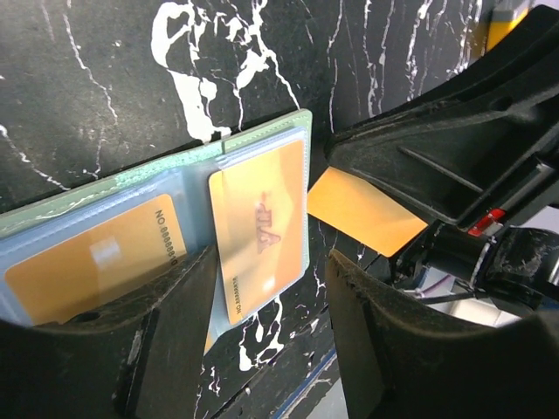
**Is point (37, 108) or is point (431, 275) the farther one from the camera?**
point (431, 275)

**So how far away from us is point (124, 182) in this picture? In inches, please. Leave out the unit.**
4.5

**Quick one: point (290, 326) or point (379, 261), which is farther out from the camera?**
point (379, 261)

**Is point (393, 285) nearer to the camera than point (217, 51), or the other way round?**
point (217, 51)

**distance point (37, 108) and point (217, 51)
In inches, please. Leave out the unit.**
2.5

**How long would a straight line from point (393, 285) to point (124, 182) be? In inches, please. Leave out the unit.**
12.7

